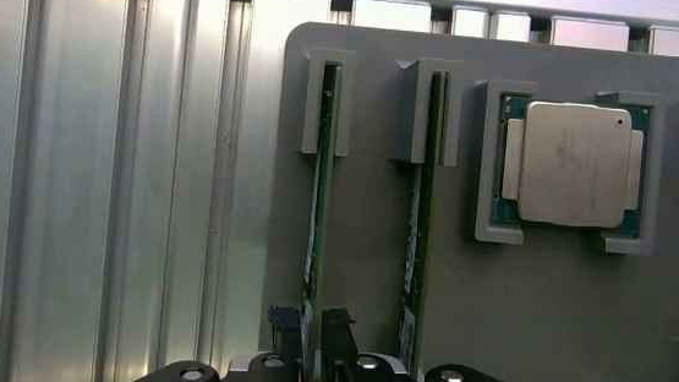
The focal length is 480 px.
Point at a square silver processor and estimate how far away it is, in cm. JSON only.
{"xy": [565, 180], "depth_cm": 16.8}
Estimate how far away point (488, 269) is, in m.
0.181
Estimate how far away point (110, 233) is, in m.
0.190
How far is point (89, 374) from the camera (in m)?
0.189
